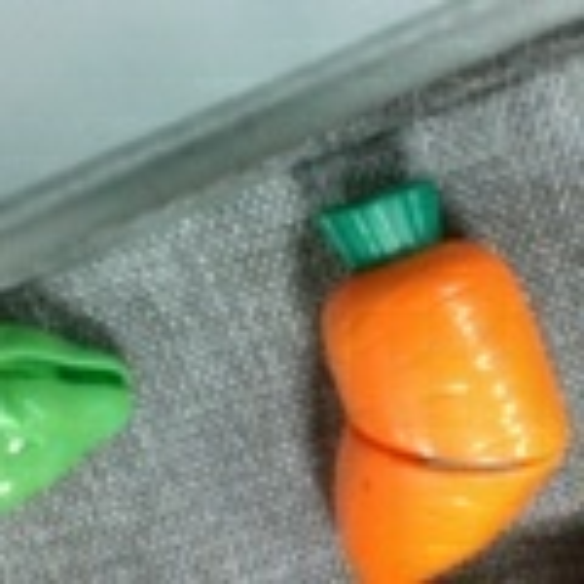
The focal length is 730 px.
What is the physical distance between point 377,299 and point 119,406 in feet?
0.176

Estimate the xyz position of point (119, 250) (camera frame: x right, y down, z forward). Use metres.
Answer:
(-0.036, -0.012, 0.136)

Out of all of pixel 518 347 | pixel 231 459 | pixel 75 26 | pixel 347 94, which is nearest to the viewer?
pixel 347 94

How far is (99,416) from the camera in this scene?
0.133 m

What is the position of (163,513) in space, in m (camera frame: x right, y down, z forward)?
(-0.031, 0.040, 0.151)

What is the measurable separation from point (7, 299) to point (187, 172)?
0.071 meters

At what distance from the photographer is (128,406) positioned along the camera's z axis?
0.137m

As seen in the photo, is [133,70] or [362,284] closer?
[362,284]

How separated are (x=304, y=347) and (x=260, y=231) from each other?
24mm

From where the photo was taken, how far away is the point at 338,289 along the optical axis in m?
0.122

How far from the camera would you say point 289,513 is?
0.151 metres

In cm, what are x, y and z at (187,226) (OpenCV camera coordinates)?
(-2.3, -1.6, 13.4)

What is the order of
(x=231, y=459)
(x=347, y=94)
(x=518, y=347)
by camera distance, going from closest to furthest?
1. (x=347, y=94)
2. (x=518, y=347)
3. (x=231, y=459)

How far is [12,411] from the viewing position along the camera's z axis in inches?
4.83

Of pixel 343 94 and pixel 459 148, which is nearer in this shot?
pixel 343 94

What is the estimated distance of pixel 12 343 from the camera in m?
0.124

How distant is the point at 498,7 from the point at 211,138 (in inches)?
1.36

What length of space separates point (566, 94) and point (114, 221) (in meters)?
0.084

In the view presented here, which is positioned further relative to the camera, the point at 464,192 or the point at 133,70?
the point at 133,70

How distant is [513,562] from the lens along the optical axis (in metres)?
0.156

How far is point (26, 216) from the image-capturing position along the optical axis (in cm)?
8.5

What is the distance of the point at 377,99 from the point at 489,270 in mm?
42

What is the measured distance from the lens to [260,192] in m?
0.131
